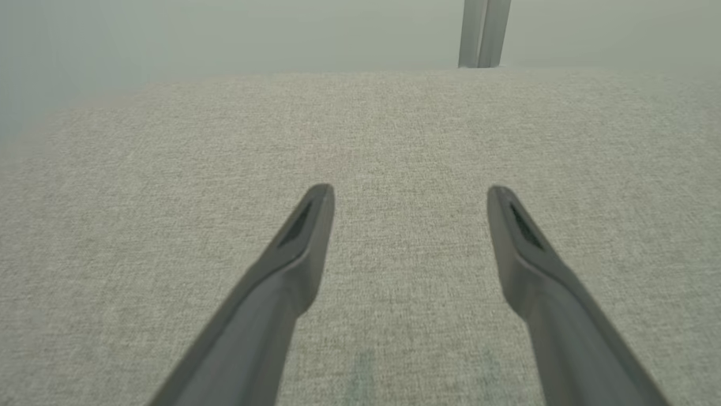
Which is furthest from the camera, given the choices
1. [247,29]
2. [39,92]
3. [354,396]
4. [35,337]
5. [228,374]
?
[39,92]

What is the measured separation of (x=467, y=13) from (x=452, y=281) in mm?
556

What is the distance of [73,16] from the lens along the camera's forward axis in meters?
0.594

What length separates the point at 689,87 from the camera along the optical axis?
30.4cm

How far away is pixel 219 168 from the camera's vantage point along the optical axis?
242 millimetres

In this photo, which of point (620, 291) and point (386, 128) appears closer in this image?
point (620, 291)

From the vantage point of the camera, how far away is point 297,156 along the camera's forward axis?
0.245 m

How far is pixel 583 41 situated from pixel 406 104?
521 millimetres

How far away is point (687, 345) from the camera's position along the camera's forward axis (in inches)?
5.56

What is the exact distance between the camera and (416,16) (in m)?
0.591

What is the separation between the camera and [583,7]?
0.575m

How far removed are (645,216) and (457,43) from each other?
51.5 cm

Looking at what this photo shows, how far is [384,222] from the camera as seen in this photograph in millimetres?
198

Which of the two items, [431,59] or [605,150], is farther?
[431,59]

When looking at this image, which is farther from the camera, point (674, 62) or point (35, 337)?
point (674, 62)

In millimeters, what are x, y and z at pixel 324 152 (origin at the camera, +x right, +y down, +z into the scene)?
(-22, -32, 245)

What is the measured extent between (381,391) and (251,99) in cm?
25.3

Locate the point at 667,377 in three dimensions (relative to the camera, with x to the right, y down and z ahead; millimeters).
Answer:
(116, 66, 135)

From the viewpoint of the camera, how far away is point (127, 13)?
23.33 inches

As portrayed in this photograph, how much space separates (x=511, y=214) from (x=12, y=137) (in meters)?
0.391

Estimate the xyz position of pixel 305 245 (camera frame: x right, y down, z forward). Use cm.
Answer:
(-1.2, 0.9, 8.6)

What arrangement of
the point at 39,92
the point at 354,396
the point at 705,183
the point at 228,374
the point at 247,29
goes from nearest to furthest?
the point at 228,374
the point at 354,396
the point at 705,183
the point at 247,29
the point at 39,92

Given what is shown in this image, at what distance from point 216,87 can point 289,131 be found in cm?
12.1
